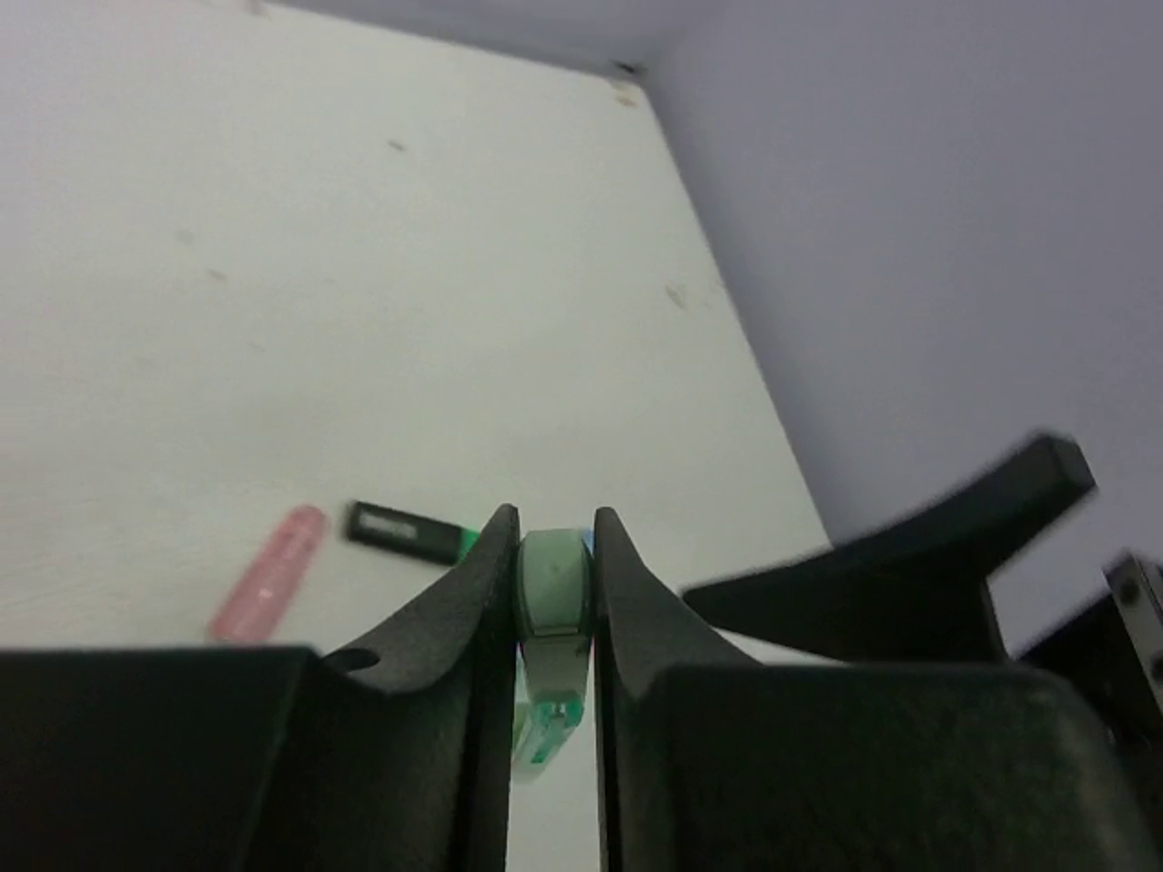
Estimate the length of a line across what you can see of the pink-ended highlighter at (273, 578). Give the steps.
Real span: about 2.5 cm
Opposite edges: (252, 564), (293, 591)
Span in the image = sqrt((293 - 252)^2 + (591 - 564)^2) = 49 px
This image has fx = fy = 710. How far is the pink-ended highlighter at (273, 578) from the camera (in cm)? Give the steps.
Distance = focal length * real span / span in the image = 710 * 2.5 / 49 = 36.2 cm
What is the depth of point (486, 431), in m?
0.51
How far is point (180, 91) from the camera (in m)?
0.43
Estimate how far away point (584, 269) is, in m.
0.64
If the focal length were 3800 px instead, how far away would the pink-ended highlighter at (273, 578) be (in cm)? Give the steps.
Distance = focal length * real span / span in the image = 3800 * 2.5 / 49 = 193.9 cm
